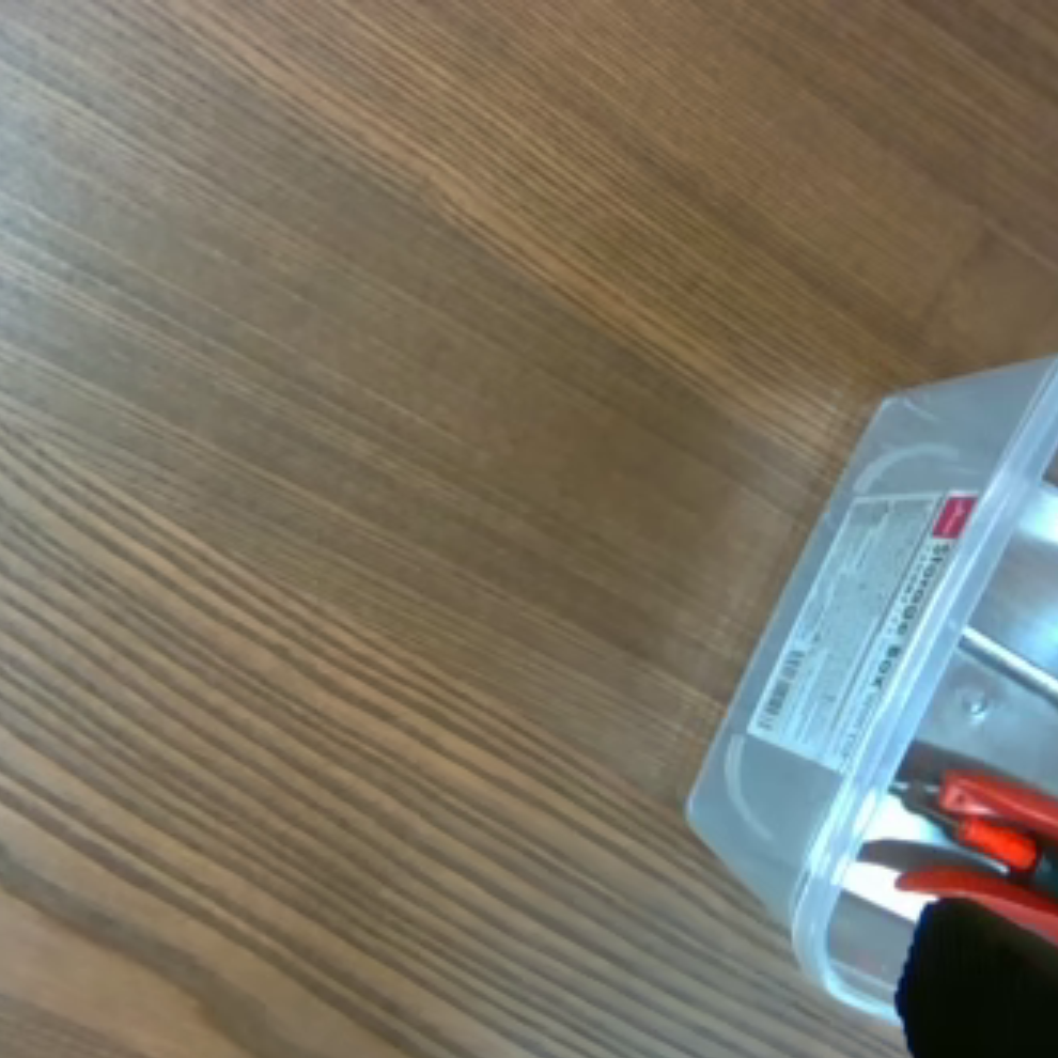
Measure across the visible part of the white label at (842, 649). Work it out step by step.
Physical size ≈ 7.9 cm
Edge pixels: (793, 750), (918, 494)
Apparent size = √((918 - 793)² + (750 - 494)²) = 285 px
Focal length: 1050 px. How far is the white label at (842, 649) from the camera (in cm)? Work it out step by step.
Distance from the camera = focal length × physical size / apparent size = 1050 × 7.9 / 285 = 29.1 cm
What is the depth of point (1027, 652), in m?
0.361
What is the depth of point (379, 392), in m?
0.315
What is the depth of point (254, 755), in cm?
32.0
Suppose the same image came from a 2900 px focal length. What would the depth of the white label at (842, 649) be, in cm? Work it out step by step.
Distance from the camera = focal length × physical size / apparent size = 2900 × 7.9 / 285 = 80.4 cm
